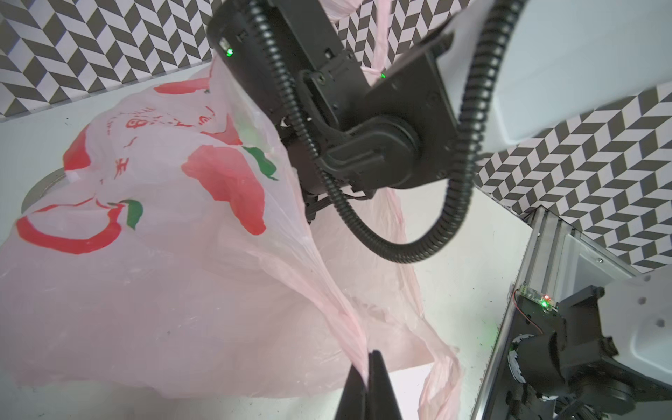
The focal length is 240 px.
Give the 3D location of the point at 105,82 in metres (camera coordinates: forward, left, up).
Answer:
(0.400, 0.434, 0.233)

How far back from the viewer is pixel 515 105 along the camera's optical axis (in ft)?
0.287

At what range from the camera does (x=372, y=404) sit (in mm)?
65

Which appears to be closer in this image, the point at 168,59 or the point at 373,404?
the point at 373,404

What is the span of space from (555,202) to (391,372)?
0.461 m

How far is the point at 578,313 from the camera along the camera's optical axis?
0.230m

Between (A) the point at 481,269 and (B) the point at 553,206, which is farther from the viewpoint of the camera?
(B) the point at 553,206

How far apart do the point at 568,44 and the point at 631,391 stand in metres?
0.274

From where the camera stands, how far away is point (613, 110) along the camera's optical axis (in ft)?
1.163

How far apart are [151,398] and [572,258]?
633 millimetres

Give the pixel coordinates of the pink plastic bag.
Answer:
(164, 261)

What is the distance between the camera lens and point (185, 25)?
1.441 ft

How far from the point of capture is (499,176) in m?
0.512

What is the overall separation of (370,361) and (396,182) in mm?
84

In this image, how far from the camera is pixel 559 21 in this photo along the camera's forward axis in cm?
6.9

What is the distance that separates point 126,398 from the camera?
0.700ft

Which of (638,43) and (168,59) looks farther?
(168,59)

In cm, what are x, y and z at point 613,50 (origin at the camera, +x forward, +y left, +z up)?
(6.8, -7.3, 4.9)
